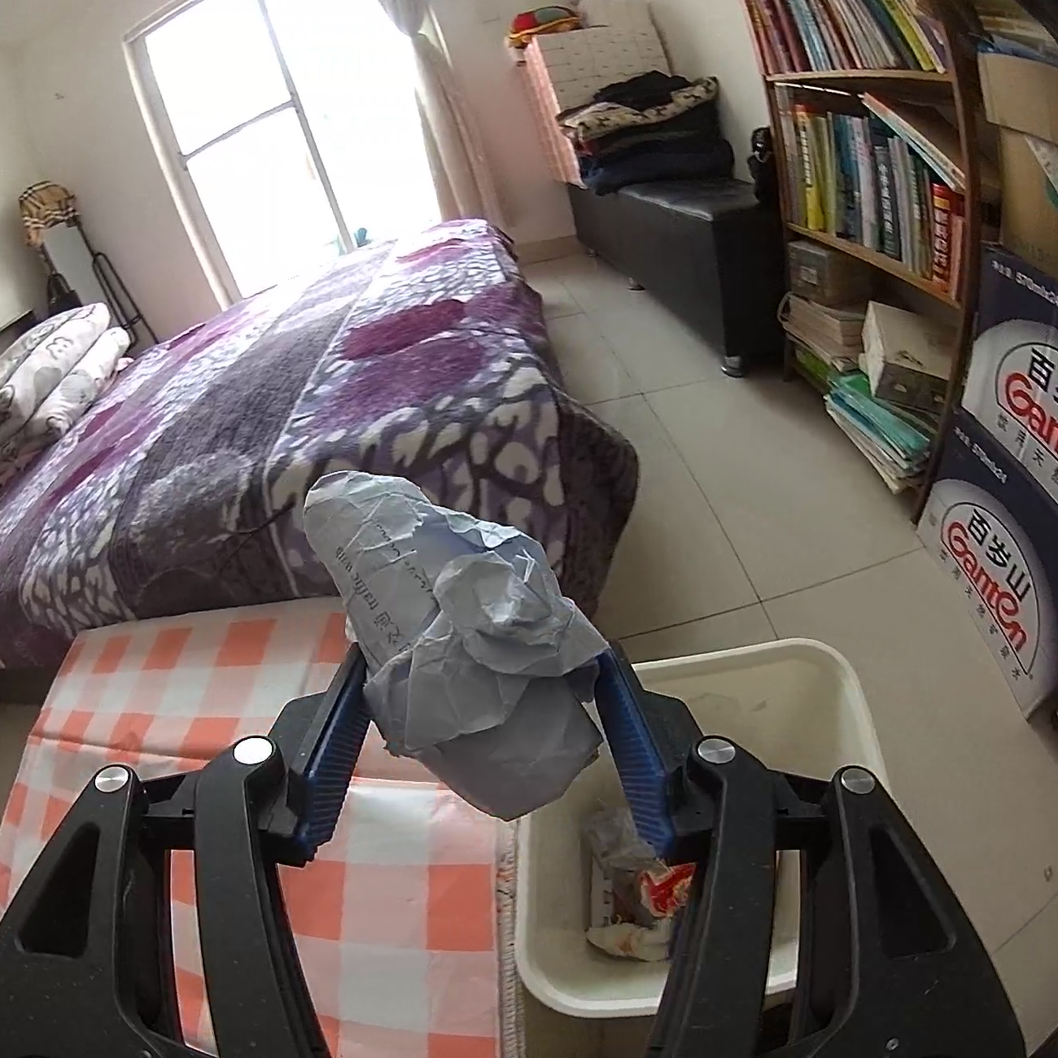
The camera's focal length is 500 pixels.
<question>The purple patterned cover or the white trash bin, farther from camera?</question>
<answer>Between the purple patterned cover and the white trash bin, the greater distance from the camera belongs to the purple patterned cover.</answer>
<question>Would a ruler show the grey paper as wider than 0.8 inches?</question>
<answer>yes</answer>
